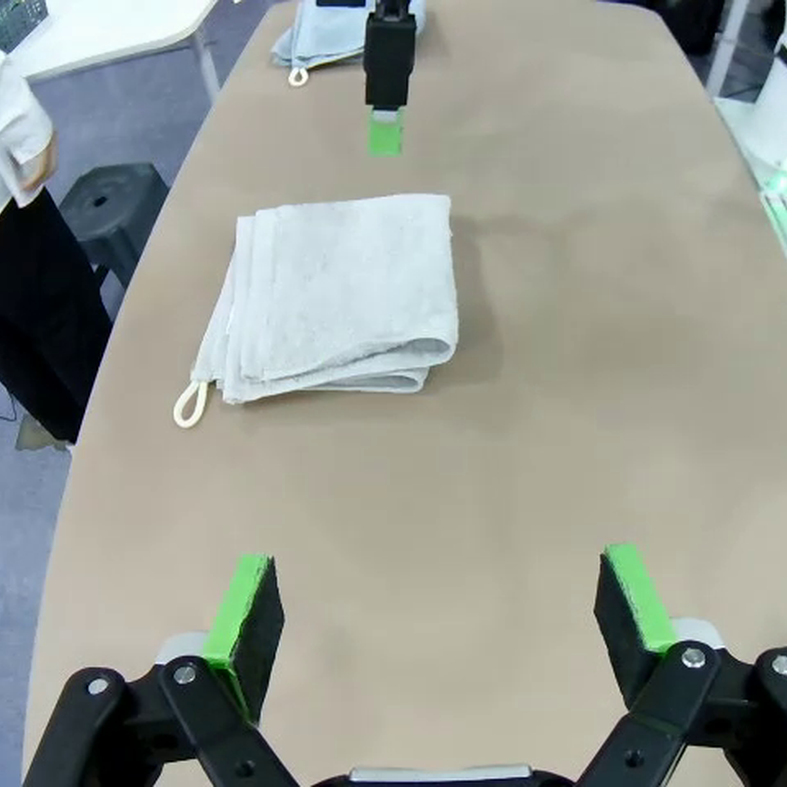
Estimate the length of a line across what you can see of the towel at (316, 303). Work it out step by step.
Actual size ≈ 19.4 cm
Edge pixels: (211, 320), (452, 283)
Size in the image = √((452 - 211)² + (320 - 283)²) = 244 px
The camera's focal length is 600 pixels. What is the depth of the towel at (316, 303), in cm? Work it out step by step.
Depth = focal length · actual size / size in the image = 600 · 19.4 / 244 = 47.7 cm
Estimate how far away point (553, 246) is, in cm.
48.3
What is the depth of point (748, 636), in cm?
32.8
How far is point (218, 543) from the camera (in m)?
0.363
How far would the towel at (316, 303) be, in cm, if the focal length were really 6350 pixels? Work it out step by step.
Depth = focal length · actual size / size in the image = 6350 · 19.4 / 244 = 504.9 cm
